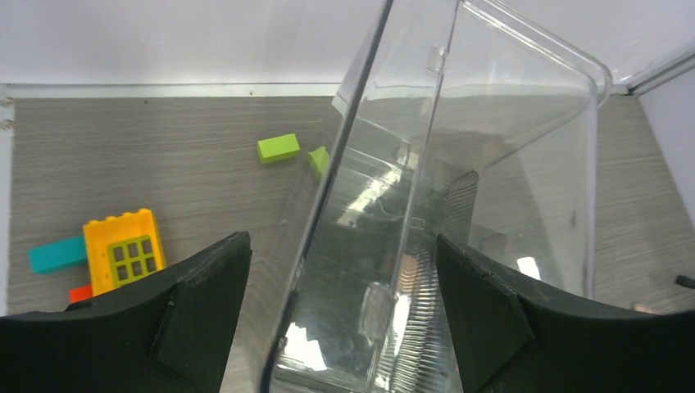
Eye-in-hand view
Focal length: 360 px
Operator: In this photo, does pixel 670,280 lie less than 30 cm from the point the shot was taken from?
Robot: Nope.
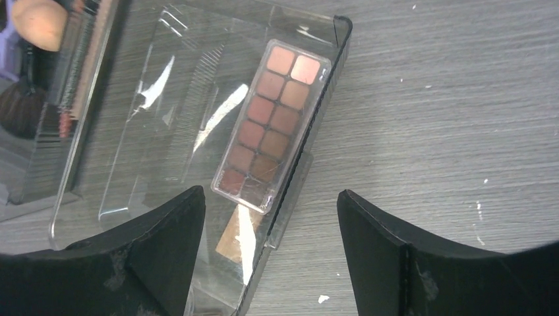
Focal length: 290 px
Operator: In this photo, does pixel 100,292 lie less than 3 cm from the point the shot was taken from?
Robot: Nope.
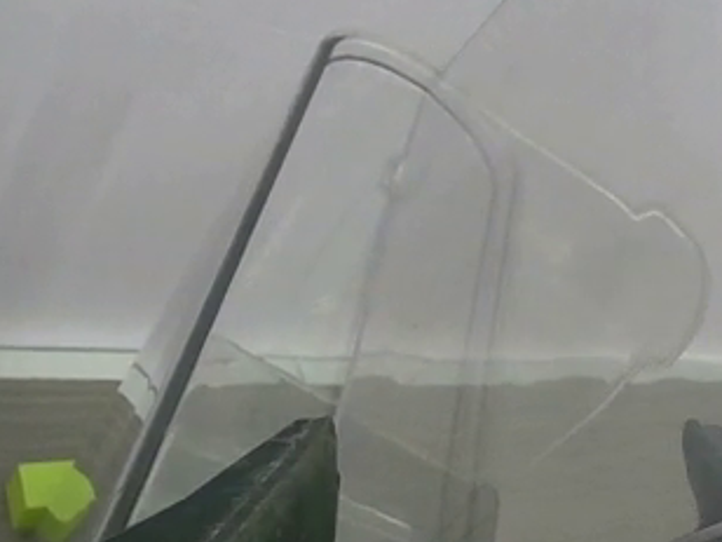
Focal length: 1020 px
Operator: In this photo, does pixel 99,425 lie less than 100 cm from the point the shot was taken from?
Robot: Yep.
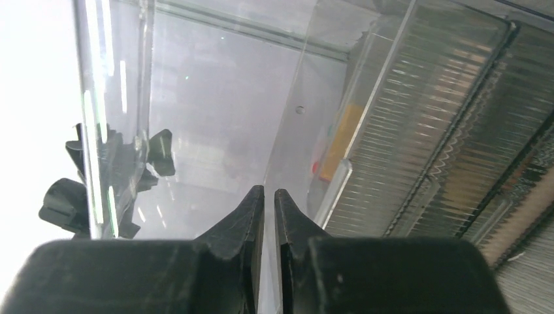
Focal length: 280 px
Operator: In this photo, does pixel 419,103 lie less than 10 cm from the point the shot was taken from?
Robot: Nope.
